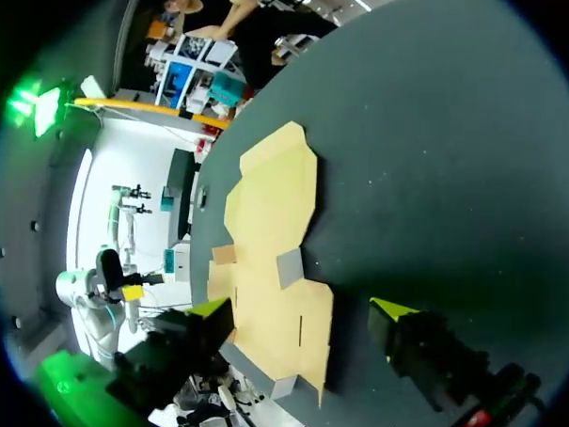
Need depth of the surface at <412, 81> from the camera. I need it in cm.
Depth: 14 cm.
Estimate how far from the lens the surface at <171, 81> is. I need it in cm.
229 cm, roughly.
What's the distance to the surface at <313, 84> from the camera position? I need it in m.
Maybe 0.27 m.
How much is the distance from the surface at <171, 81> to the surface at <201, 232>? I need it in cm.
Roughly 320 cm in a straight line.
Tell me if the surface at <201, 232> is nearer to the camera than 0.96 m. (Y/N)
Y
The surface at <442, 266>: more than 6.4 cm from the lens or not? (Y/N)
Y
